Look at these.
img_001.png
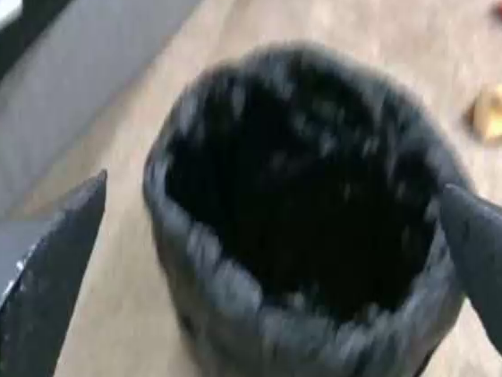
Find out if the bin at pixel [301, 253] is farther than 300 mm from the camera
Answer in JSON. {"estimate": true}
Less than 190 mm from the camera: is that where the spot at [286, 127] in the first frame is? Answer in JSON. {"estimate": false}
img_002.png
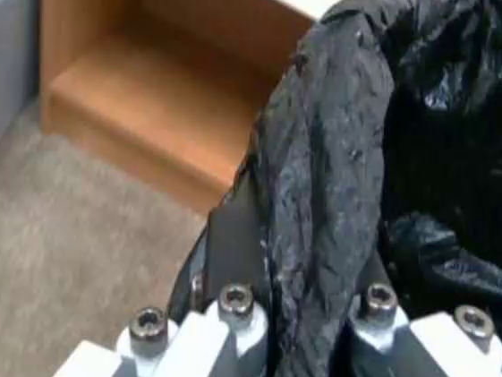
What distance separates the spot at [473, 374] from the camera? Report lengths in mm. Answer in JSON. {"estimate_mm": 74}
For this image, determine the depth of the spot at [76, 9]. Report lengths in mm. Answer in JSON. {"estimate_mm": 630}
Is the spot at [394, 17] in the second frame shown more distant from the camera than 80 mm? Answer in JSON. {"estimate": true}
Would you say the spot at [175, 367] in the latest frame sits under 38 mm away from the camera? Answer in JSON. {"estimate": false}
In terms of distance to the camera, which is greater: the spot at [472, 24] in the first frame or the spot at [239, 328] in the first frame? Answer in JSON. {"estimate": "spot at [472, 24] in the first frame"}
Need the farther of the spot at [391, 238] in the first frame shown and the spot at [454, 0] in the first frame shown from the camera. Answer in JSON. {"estimate": "spot at [454, 0] in the first frame shown"}
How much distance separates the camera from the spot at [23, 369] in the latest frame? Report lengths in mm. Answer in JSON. {"estimate_mm": 444}
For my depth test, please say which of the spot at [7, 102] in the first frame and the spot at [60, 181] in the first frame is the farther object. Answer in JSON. {"estimate": "spot at [60, 181] in the first frame"}
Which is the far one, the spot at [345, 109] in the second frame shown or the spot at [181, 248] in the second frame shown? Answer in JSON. {"estimate": "spot at [181, 248] in the second frame shown"}
